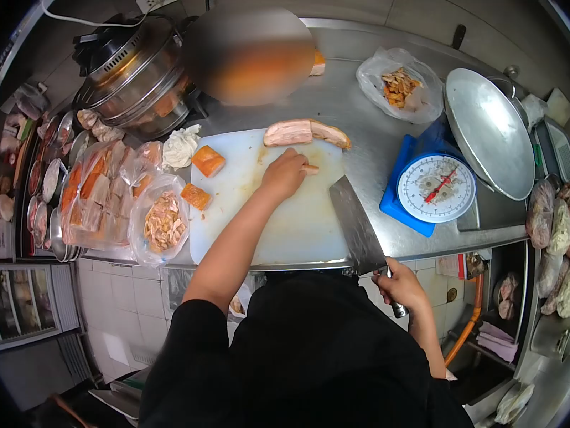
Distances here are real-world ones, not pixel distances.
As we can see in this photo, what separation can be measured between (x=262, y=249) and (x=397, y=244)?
35.1 cm

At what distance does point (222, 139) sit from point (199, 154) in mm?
89

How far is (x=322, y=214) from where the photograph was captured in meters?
0.51

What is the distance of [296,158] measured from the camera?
0.46 m

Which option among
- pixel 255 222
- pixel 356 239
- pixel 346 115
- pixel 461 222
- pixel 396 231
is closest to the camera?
pixel 255 222

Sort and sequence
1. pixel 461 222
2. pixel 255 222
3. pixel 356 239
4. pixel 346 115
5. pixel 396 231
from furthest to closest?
pixel 461 222 > pixel 346 115 > pixel 396 231 > pixel 356 239 > pixel 255 222

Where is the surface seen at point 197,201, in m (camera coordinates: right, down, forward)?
(-0.200, -0.029, 0.471)

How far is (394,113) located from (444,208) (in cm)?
30.3

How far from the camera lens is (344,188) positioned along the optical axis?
18.23 inches

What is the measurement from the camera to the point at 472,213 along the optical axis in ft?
2.92

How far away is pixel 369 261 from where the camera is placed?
1.412 feet

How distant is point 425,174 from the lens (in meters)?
0.41

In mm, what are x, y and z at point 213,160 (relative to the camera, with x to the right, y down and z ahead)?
(-170, -126, 493)

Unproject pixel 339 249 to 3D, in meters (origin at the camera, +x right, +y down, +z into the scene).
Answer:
(0.128, 0.084, 0.498)

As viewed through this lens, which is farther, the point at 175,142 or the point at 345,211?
the point at 175,142

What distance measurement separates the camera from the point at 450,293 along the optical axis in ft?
4.40

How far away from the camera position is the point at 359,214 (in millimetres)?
438

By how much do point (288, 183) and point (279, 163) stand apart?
4.8cm

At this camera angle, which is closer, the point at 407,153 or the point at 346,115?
the point at 407,153

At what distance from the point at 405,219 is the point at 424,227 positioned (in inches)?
2.57

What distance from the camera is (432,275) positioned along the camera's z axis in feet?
4.66

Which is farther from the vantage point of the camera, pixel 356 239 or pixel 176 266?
pixel 176 266

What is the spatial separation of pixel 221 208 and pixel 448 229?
65.1 cm
